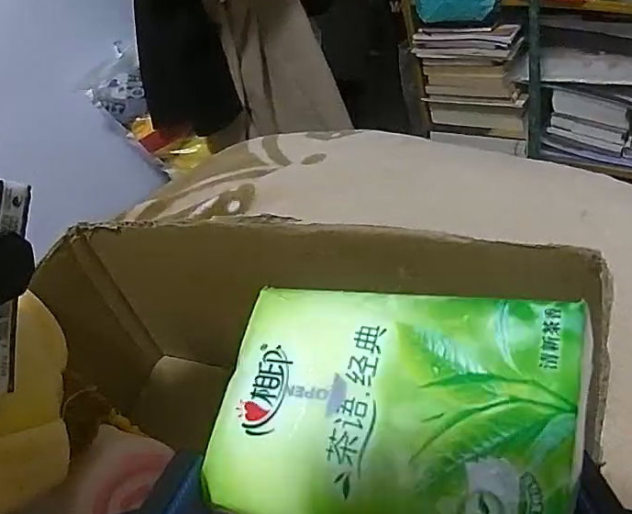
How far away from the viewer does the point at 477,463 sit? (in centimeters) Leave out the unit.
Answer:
9.0
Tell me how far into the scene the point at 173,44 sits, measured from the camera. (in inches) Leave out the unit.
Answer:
39.2
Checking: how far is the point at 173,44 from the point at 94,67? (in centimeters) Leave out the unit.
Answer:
26.7
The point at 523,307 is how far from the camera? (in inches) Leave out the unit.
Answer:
4.1
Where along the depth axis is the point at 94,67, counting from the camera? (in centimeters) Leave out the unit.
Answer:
114.3
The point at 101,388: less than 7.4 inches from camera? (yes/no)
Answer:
no
